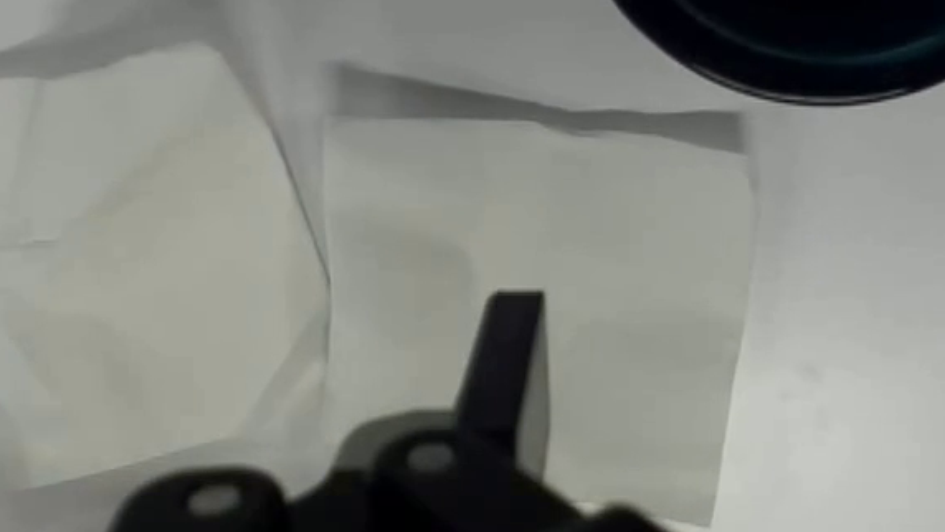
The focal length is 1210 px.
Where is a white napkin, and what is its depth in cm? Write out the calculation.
Location: (66, 209)
Edges: (23, 78), (149, 458)
Size in pixels = √((149 - 23)² + (458 - 78)²) = 400 px
Physical size ≈ 12.0 cm
Depth = focal length · physical size / size in pixels = 1210 · 12.0 / 400 = 36.3 cm
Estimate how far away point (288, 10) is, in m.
0.325
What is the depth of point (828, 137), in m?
0.341
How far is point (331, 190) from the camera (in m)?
0.343
